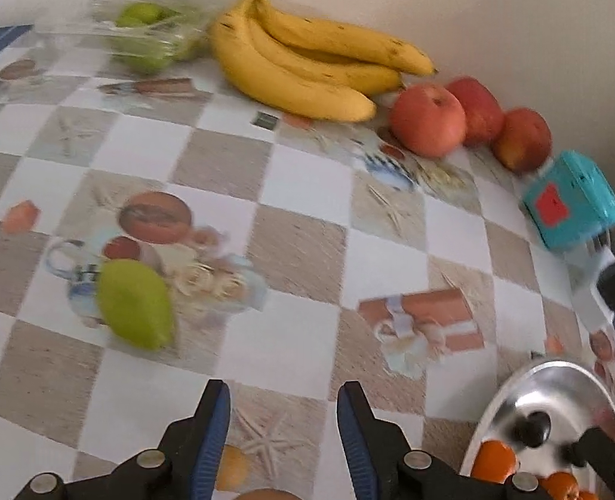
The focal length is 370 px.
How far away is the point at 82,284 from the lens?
0.193 meters

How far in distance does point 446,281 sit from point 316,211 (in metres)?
0.111

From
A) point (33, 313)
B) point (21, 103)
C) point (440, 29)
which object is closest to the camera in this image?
point (33, 313)

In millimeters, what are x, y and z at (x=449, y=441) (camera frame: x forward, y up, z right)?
(203, -121, 95)

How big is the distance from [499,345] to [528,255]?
11.6 centimetres

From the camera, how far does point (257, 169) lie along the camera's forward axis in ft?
0.881

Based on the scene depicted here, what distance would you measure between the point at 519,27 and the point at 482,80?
3.57 inches

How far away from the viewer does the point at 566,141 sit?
0.422m

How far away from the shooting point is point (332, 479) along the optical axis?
0.574ft

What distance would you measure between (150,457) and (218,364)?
0.126 meters

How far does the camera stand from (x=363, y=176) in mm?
295

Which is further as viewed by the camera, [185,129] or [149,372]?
[185,129]

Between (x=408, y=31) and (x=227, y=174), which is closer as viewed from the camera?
(x=227, y=174)

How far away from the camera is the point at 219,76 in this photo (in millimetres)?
330

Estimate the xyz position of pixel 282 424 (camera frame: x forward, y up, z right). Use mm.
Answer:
(185, -95, -13)

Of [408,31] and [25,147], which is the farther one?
[408,31]

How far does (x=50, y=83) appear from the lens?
27.4 centimetres

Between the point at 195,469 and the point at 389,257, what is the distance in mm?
213

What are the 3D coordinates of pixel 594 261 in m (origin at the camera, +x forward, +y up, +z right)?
(0.331, -0.002, 0.334)

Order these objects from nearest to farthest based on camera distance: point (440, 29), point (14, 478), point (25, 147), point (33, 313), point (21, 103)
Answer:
point (14, 478) → point (33, 313) → point (25, 147) → point (21, 103) → point (440, 29)

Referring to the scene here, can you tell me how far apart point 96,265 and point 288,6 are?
342mm

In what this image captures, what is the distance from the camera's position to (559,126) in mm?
408

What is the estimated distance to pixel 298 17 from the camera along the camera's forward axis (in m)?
0.305
